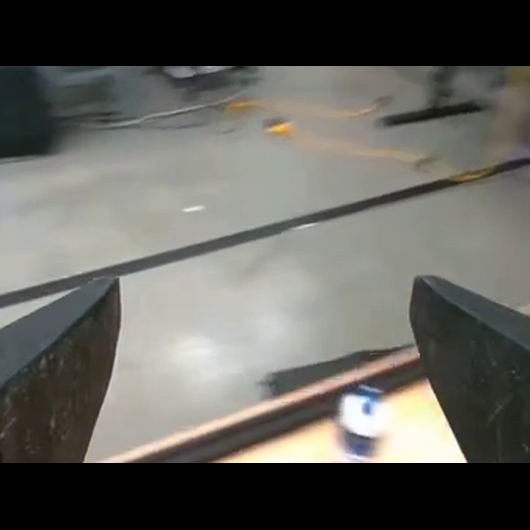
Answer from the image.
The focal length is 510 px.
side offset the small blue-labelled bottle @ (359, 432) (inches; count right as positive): +3.6
